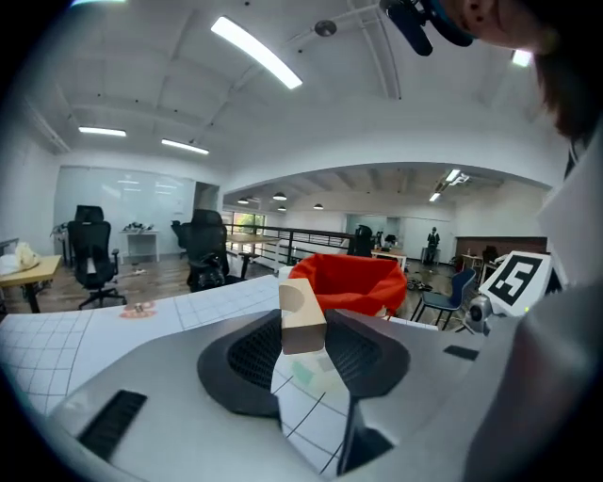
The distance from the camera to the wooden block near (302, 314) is 10 centimeters.
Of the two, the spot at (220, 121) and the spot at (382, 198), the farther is the spot at (382, 198).
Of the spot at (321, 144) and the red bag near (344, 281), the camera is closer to the red bag near (344, 281).
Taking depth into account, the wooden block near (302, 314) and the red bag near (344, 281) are 21 centimeters apart.
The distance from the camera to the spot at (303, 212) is 569 centimeters.
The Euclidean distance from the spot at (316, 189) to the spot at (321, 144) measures 227 centimeters.
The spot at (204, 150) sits 285 centimeters from the camera.
